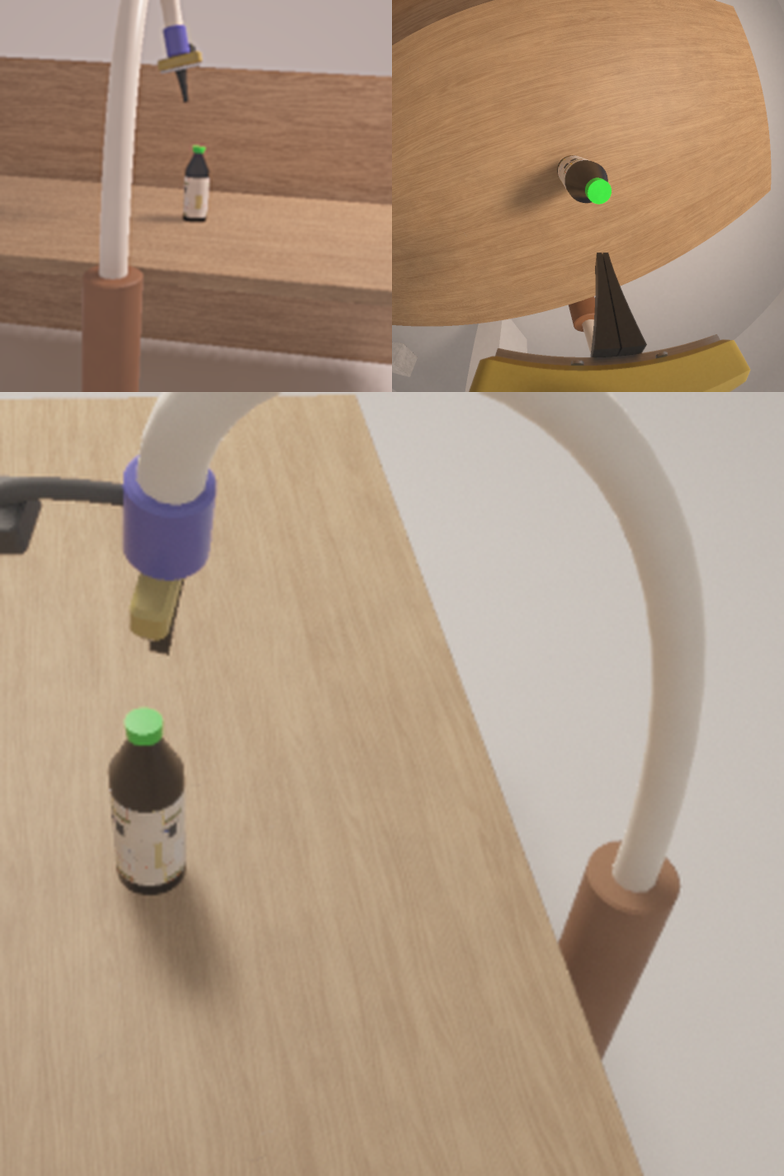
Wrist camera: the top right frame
end effector advance needed to reach the bottle (inches) ... 5.5
fingertip line-up move for the bottle (inches) ... 0.4 left, 0.7 up
